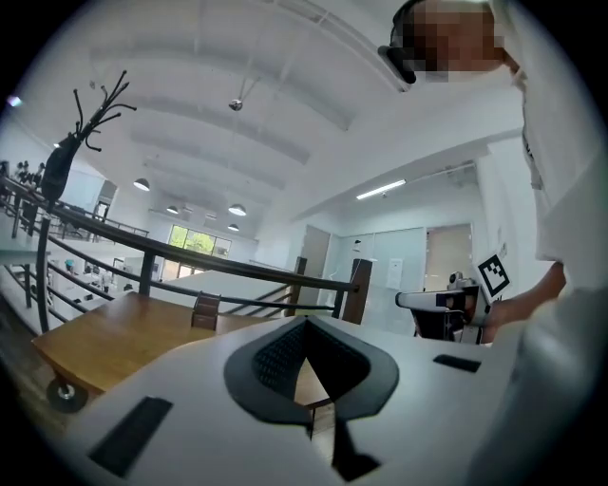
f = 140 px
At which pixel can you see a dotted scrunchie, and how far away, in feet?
I can't find the dotted scrunchie in this picture.
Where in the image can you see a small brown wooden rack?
<205, 310>
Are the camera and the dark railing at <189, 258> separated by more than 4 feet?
no
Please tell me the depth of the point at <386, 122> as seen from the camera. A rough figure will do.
4 feet
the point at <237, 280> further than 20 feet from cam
no
